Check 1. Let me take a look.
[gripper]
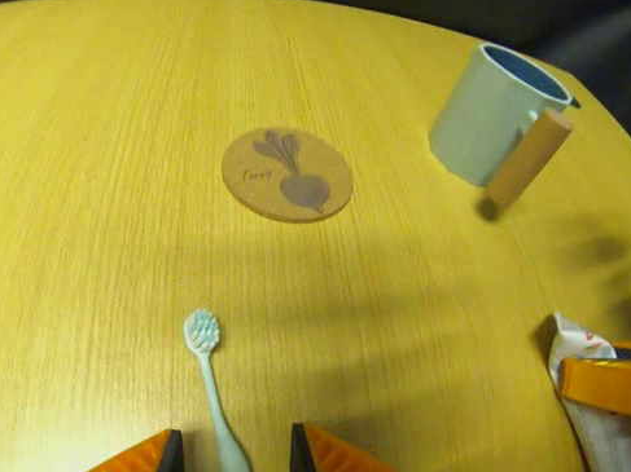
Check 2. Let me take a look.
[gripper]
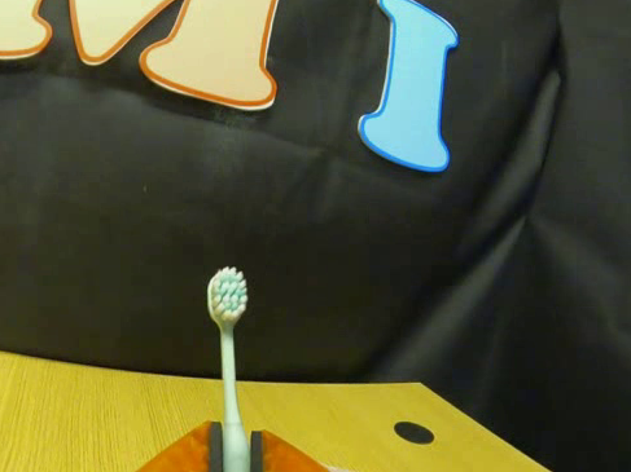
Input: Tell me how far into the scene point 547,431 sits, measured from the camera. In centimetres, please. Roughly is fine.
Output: 61
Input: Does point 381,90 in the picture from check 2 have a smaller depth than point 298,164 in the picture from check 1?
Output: no
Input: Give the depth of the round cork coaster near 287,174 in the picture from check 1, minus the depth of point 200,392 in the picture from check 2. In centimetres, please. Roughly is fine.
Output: -13
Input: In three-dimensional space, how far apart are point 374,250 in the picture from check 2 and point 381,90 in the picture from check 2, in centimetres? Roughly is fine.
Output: 23
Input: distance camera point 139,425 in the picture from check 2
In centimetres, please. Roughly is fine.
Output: 29
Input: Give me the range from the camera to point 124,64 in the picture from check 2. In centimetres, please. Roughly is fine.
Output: 33
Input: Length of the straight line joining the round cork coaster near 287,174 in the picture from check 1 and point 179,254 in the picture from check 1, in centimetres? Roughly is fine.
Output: 9
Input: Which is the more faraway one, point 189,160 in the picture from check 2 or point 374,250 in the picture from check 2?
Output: point 374,250 in the picture from check 2
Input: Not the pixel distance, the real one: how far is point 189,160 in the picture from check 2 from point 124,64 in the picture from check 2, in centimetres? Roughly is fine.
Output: 13
